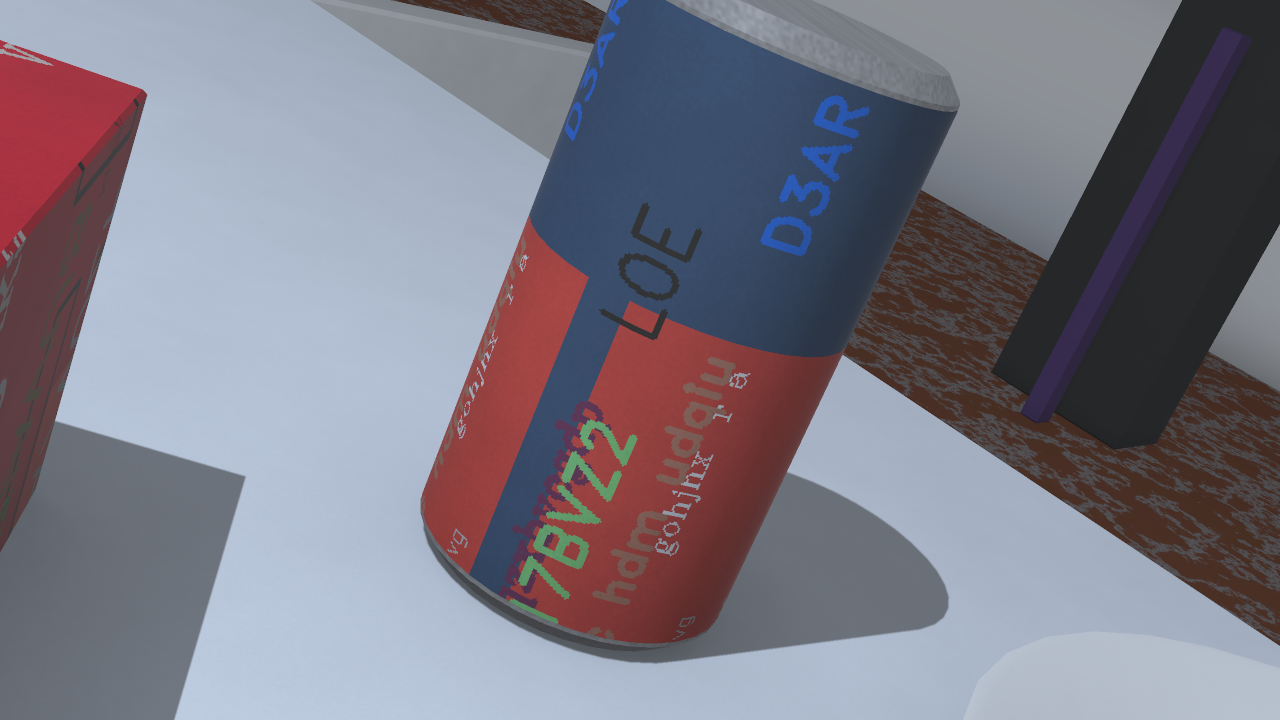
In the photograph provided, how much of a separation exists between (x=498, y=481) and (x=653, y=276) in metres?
0.051

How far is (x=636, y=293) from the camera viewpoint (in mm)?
263

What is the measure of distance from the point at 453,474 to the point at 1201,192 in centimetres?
306.9

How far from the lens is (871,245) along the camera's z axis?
26.9 centimetres

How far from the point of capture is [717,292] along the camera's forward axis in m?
0.261

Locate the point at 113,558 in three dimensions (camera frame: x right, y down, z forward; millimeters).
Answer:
(-89, 34, 258)

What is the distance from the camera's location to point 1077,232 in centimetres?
327.7

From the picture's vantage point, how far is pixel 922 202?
502.7cm

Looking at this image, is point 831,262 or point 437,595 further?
point 437,595

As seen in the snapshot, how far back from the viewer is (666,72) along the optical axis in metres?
0.255

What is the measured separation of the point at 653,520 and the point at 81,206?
4.54 inches

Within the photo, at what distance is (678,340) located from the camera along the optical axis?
0.867ft

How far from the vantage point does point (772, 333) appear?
266 millimetres

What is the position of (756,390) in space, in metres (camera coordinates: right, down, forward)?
(0.021, 0.005, 0.271)

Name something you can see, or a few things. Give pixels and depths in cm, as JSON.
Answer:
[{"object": "can", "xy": [678, 310], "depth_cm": 26.2}]

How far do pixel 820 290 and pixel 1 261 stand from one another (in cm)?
14.2

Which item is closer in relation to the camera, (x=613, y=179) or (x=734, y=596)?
(x=613, y=179)

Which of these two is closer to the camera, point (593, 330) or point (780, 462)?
point (593, 330)
